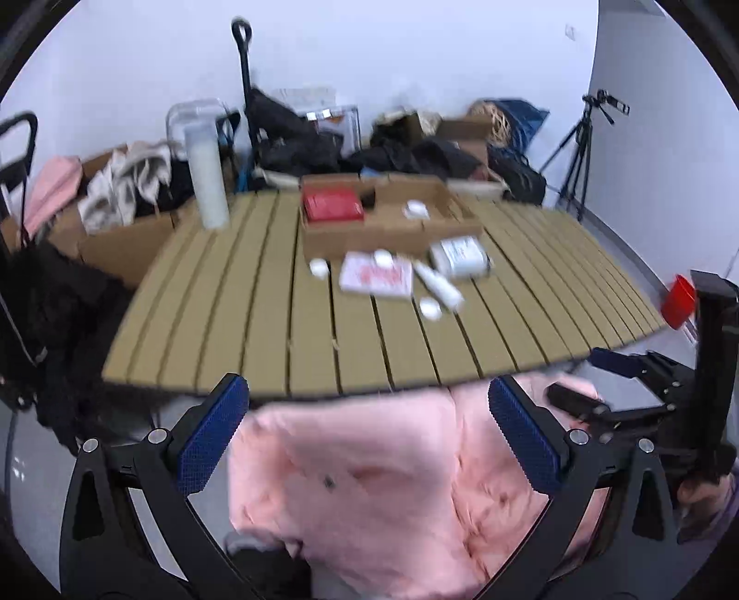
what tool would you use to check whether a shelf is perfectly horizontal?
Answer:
a spirit level
Pixel (460,365) is it farther from camera than the table at (259,295)?
Answer:
no
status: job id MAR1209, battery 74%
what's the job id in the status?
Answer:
MAR1209
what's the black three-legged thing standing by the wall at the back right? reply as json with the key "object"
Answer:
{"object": "tripod"}
depth from camera for pixel (248,457)
Use inches. No need to be exact. Leave out the unit.
Answer:
10
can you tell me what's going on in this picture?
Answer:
a gripper is facing a slatted table with a cardboard box and some small white items on it, with piles of clothes and bags behind and pink fabric in front.
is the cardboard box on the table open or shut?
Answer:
it's open
